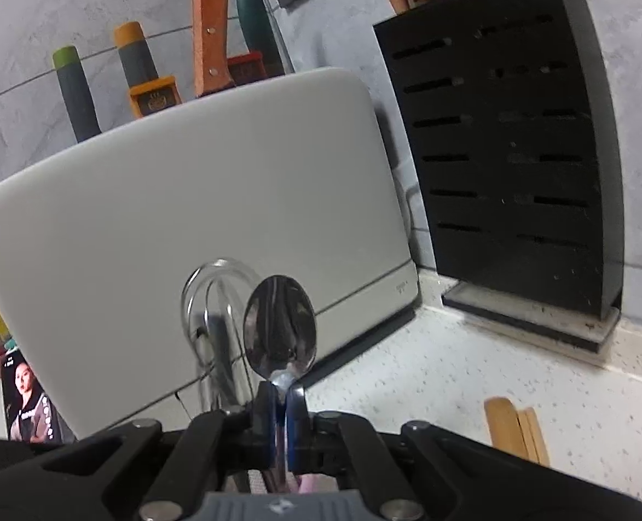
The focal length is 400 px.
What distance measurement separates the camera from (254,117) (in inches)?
12.54

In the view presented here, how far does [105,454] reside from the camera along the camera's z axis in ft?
0.23

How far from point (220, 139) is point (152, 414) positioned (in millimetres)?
234

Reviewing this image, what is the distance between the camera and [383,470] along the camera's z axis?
0.07 metres

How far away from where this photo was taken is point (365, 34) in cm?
36.7

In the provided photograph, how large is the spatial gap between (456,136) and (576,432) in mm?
232

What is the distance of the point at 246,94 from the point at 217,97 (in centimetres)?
2.5

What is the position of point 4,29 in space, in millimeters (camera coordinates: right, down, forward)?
(-333, -268, 293)

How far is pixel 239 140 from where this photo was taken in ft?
1.03

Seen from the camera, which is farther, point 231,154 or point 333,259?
point 333,259

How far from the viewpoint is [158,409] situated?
308 mm

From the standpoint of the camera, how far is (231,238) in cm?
32.3

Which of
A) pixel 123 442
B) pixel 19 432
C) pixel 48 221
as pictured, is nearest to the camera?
pixel 123 442

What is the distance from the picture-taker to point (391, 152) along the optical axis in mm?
420

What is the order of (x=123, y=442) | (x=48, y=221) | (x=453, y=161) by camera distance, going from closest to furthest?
(x=123, y=442) → (x=48, y=221) → (x=453, y=161)

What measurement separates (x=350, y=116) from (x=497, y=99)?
0.527 feet

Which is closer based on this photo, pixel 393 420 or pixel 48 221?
pixel 48 221

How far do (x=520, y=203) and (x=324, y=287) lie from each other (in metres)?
0.19

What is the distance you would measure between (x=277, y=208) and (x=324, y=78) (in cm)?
13.0

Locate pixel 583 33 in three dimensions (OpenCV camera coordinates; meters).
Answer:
(0.162, -0.141, 0.182)

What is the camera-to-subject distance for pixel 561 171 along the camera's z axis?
22.3cm

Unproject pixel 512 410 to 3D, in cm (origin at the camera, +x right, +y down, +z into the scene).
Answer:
(14.3, 10.6, 26.4)
